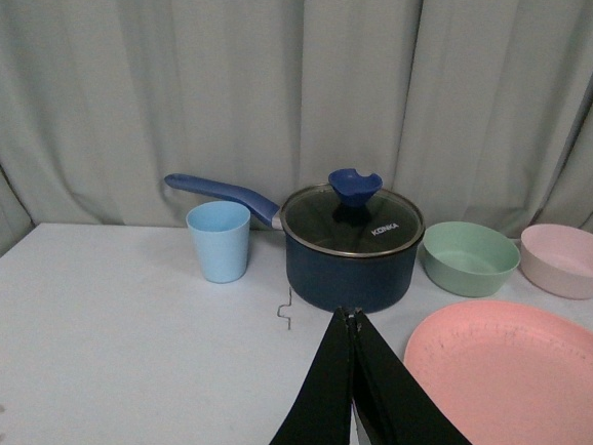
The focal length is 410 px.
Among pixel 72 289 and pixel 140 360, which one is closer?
pixel 140 360

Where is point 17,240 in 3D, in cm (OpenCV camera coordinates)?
(-41.0, 2.7, 60.5)

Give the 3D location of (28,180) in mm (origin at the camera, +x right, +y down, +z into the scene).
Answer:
(-379, -59, 580)

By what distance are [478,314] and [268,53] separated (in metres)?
0.372

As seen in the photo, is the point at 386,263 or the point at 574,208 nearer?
the point at 386,263

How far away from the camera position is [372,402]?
0.073m

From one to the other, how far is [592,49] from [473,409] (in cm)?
41.0

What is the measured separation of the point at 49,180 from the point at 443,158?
540 mm

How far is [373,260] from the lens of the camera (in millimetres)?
427

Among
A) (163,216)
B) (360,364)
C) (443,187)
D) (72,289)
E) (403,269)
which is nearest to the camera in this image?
(360,364)

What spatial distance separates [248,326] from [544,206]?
1.470 feet

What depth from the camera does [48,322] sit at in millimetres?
466

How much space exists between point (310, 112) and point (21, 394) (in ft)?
1.385

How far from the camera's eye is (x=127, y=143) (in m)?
0.530

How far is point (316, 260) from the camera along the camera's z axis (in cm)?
44.2

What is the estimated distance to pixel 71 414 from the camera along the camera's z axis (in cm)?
36.9

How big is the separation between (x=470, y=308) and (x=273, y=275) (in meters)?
0.242

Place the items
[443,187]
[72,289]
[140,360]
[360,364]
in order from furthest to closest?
[443,187], [72,289], [140,360], [360,364]

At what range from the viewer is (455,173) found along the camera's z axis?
54.4 centimetres

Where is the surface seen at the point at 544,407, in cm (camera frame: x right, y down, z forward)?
(22.5, 16.9, 36.4)

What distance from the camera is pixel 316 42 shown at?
1.487ft

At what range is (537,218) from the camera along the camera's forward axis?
0.589 m

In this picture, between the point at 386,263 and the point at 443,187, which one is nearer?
the point at 386,263
